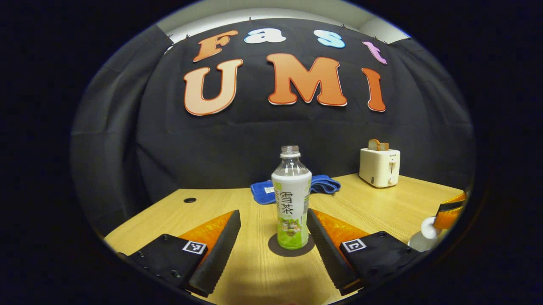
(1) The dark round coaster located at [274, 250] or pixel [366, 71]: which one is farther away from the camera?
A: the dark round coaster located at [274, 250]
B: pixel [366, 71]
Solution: B
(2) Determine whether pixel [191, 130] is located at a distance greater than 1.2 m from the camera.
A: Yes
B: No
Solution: B
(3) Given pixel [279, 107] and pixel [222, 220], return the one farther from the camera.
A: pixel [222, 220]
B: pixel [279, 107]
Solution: B
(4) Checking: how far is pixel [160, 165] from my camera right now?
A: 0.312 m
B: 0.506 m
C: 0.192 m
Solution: B
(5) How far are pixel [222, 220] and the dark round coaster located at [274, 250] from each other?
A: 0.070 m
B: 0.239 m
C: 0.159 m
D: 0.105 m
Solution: C
